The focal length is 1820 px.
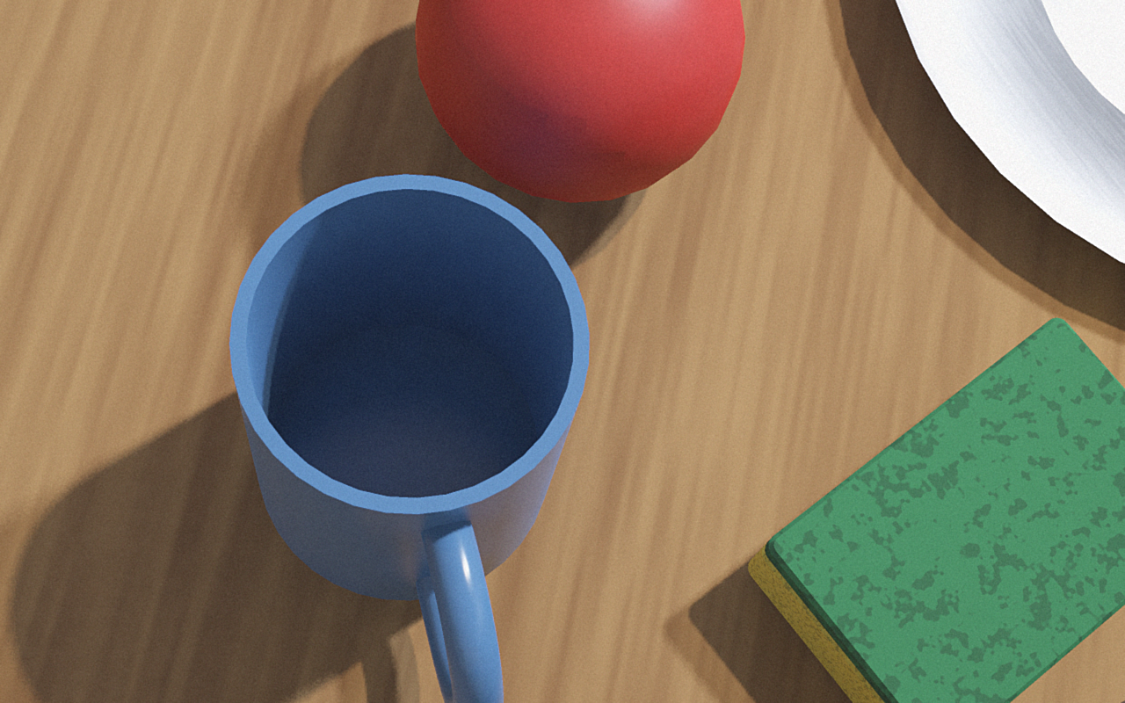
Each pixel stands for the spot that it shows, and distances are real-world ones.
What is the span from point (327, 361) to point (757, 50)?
13.7cm

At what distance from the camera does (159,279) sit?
1.401ft

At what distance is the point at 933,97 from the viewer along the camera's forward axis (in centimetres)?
46.3

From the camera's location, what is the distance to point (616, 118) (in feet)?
1.279

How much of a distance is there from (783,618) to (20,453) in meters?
0.177

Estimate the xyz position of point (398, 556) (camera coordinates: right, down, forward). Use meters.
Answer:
(-0.033, 0.041, 0.365)

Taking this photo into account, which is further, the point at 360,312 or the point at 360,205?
the point at 360,312

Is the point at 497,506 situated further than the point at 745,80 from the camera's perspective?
No

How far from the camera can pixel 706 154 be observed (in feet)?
1.481

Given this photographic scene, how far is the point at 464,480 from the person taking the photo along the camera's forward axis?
415 mm

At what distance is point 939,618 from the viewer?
39.3 centimetres

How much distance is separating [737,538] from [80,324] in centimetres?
16.0

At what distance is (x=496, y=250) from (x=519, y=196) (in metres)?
0.077

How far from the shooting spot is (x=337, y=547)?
0.369m

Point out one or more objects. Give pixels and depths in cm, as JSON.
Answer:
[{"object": "mug", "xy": [410, 396], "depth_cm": 42.0}]

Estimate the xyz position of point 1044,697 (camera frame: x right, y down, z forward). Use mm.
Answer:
(110, 79, 416)

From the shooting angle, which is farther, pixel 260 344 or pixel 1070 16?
pixel 1070 16

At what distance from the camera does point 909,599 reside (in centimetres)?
39.3
